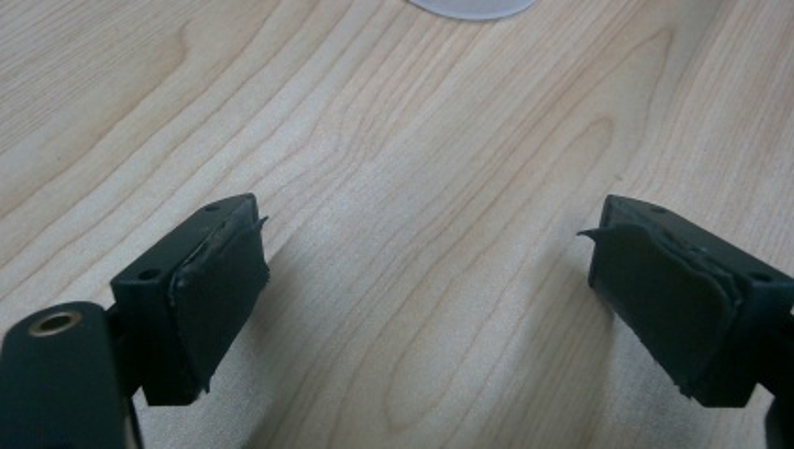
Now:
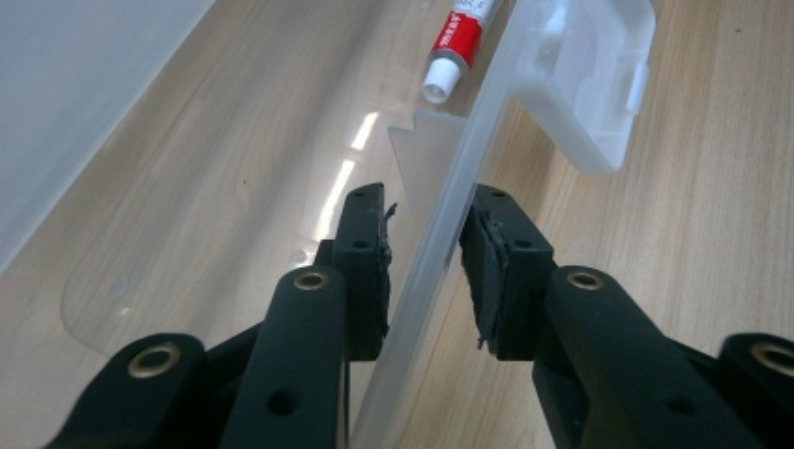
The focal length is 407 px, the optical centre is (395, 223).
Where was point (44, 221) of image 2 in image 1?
out of view
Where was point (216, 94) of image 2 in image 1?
out of view
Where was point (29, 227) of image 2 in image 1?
out of view
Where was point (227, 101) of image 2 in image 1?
out of view
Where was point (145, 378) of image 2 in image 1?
on the gripper
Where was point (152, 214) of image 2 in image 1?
out of view
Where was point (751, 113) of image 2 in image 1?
out of view
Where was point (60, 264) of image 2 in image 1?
out of view
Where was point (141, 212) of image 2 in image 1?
out of view
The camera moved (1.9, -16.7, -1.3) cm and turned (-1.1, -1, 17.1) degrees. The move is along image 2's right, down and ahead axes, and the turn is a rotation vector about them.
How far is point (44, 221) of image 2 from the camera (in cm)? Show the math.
Same point in image 1: out of view, so can't triangulate
Estimated depth: about 21.1 cm
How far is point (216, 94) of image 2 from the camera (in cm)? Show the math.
Same point in image 1: out of view, so can't triangulate
Estimated depth: about 23.0 cm
